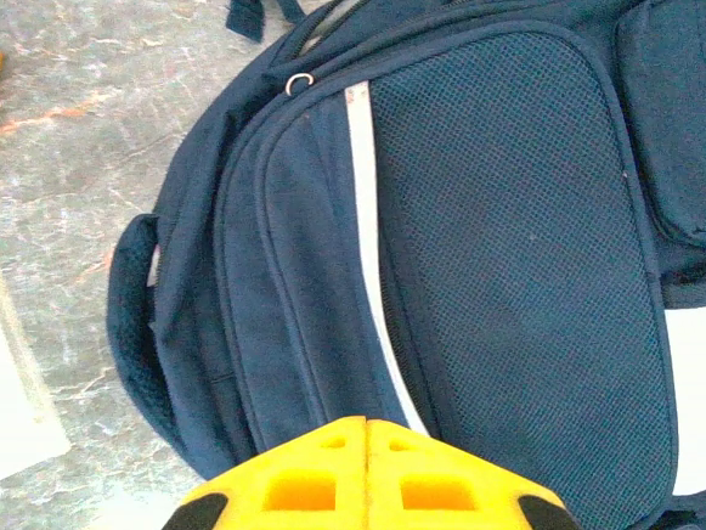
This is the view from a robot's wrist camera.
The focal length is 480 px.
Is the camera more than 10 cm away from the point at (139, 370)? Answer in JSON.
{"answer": true}
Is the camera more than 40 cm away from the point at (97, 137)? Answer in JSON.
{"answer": false}
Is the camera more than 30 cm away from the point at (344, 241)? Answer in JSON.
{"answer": false}
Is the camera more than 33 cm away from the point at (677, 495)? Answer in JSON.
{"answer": false}
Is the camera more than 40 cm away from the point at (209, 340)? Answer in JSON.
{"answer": false}
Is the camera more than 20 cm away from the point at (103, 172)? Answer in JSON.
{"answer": true}
